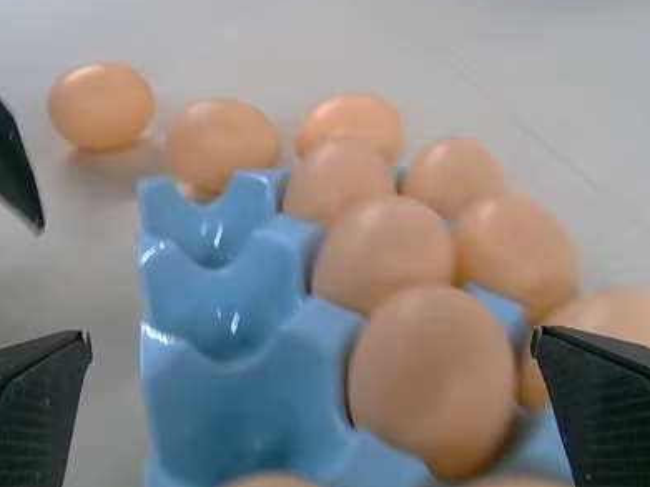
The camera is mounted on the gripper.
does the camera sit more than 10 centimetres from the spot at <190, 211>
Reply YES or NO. YES
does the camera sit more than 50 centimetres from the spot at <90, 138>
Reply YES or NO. NO
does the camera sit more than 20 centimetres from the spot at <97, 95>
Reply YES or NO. YES
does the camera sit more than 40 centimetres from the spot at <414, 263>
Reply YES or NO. NO
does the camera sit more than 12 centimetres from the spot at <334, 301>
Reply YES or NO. YES
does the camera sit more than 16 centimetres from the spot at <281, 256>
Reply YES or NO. YES
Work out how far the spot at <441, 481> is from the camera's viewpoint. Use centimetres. It's about 16.3 centimetres away.
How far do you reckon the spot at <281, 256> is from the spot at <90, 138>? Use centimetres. Approximately 14.7 centimetres.
